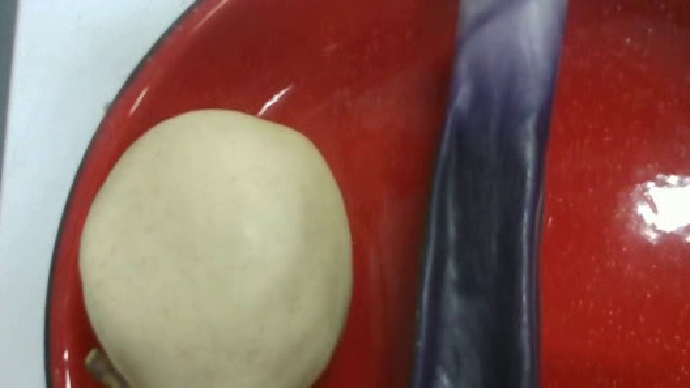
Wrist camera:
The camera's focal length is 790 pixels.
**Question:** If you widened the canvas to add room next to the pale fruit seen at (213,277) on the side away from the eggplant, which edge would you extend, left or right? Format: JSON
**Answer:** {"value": "left"}

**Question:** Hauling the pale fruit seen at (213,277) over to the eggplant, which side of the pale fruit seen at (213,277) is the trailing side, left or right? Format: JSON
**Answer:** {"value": "left"}

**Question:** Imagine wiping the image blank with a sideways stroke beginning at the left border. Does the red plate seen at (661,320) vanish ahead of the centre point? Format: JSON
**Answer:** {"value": "no"}

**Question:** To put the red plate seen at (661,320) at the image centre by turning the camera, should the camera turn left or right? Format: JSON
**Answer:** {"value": "right"}

